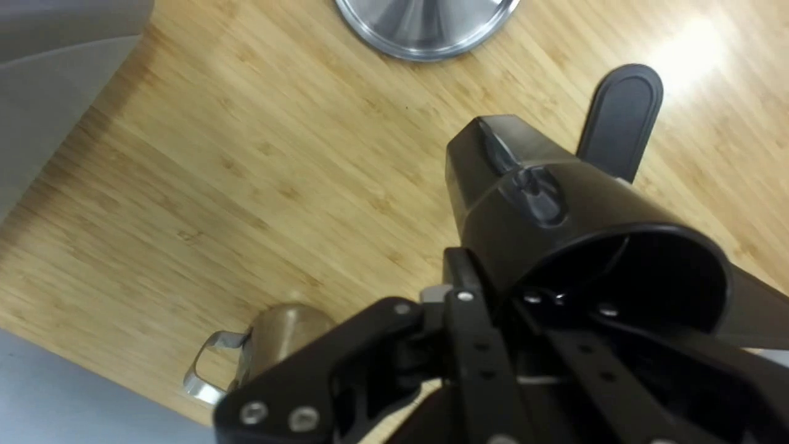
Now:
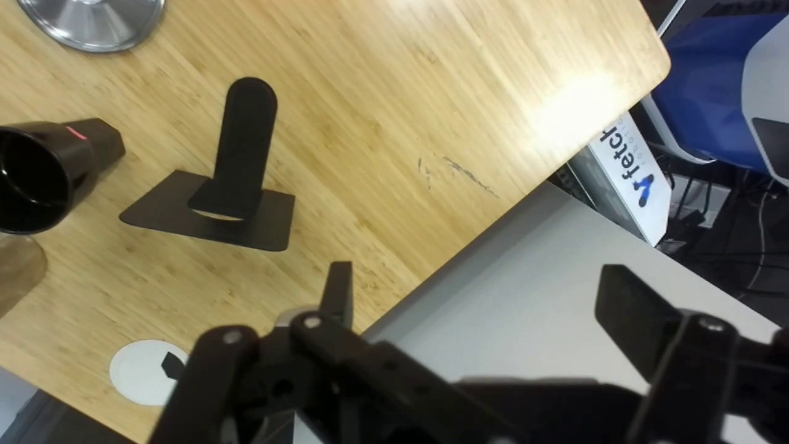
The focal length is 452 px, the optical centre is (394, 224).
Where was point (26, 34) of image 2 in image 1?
[337, 49]
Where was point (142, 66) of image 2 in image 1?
[485, 72]
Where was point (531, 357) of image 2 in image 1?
out of view
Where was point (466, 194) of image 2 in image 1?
out of view
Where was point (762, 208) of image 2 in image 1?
out of view
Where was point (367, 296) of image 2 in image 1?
hidden
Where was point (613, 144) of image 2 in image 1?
out of view
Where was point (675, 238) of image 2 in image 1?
out of view
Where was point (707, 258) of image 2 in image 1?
out of view
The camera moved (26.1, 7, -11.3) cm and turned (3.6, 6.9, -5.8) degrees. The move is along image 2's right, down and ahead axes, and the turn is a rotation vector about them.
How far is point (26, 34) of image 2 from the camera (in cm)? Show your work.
Match in image 1: (337, 49)
Lens distortion: small
Corrected for the turn = (337, 49) rotated by (-3.6, -6.9, 5.8) degrees = (299, 70)
Parallax in x = 299 - 26 = 273 px
Pixels from centre = 299 - 394 = -95 px
Depth = (focal length · move right - pixels from centre · move ahead) / parallax = (452 · 26.1 - (-95) · (-11.3)) / 273 = (11797.2 - 1073.5) / 273 = 10723.7 / 273 = 39.3 cm
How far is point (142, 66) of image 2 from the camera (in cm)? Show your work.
Match in image 1: (485, 72)
Lens distortion: small
Corrected for the turn = (485, 72) rotated by (-3.6, -6.9, 5.8) degrees = (441, 112)
Parallax in x = 441 - 142 = 299 px
Pixels from centre = 441 - 394 = 47 px
Depth = (focal length · move right - pixels from centre · move ahead) / parallax = (452 · 26.1 - 47 · (-11.3)) / 299 = (11797.2 - (-531.1)) / 299 = 12328.3 / 299 = 41.2 cm
